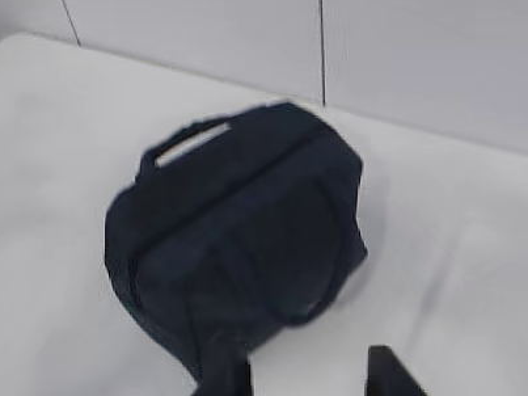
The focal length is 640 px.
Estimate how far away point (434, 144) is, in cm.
80.9
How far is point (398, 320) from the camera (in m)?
0.662
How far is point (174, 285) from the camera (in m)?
0.502
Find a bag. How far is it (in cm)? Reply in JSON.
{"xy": [233, 241], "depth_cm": 51.2}
